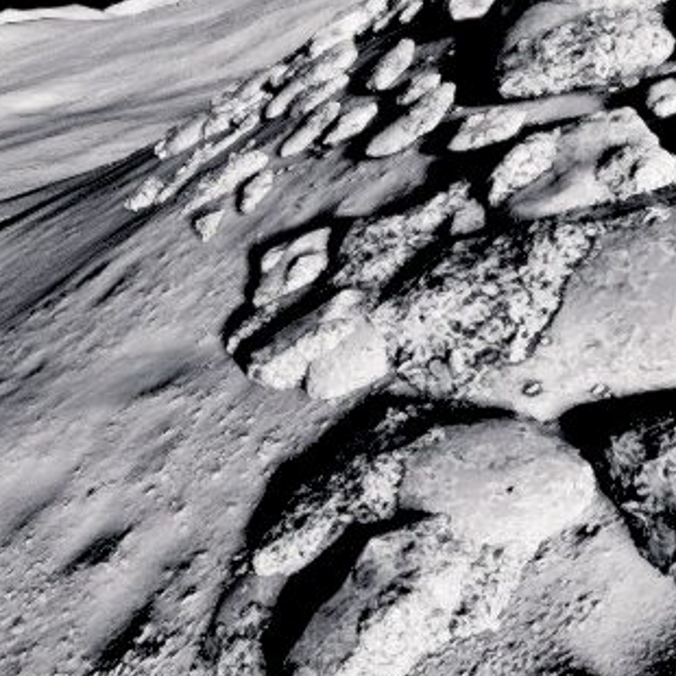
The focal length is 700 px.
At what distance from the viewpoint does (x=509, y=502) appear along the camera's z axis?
3.61 meters

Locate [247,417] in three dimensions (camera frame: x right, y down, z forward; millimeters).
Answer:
(-731, 668, 5609)

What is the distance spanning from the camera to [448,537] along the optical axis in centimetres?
362

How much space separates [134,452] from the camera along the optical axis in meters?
6.05

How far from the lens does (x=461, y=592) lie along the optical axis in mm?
3467

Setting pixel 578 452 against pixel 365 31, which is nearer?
pixel 578 452

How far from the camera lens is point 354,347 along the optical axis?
5177 millimetres

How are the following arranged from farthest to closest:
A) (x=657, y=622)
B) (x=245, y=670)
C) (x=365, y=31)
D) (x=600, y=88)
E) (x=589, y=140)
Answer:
(x=365, y=31)
(x=600, y=88)
(x=589, y=140)
(x=245, y=670)
(x=657, y=622)

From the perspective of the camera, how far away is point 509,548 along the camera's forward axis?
3.52 meters

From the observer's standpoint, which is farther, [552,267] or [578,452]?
[552,267]

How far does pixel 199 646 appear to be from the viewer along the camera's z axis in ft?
13.3

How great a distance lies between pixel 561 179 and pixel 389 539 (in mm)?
3039

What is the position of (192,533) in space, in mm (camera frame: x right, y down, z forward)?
(-1025, 1398, 4817)

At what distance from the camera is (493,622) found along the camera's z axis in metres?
3.35

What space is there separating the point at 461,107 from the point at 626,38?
1.72 metres

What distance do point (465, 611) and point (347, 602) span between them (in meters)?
0.60

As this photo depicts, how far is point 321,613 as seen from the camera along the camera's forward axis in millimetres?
3546

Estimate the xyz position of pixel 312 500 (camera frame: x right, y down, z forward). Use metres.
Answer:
(-0.15, 1.03, 4.26)

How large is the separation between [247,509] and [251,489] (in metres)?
0.18

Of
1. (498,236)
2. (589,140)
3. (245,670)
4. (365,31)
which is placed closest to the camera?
(245,670)

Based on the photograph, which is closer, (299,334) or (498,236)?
(498,236)

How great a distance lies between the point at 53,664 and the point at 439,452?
9.73 feet

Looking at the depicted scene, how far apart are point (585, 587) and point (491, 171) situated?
3531 millimetres
